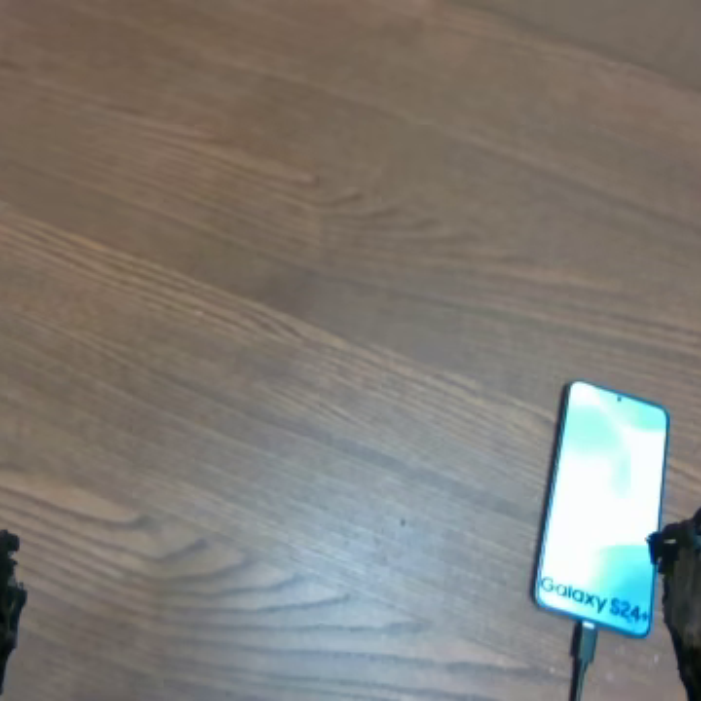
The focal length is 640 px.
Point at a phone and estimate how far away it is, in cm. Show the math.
Pixel: (594, 567)
Edges: (591, 619), (616, 393)
Size in the image = sqrt((616 - 591)^2 + (619 - 393)^2) = 227 px
Physical size: about 15.4 cm
Distance from the camera = focal length * physical size / size in the image = 640 * 15.4 / 227 = 43.4 cm
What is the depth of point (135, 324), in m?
0.431
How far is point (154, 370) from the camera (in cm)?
42.0
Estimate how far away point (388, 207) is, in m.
0.493
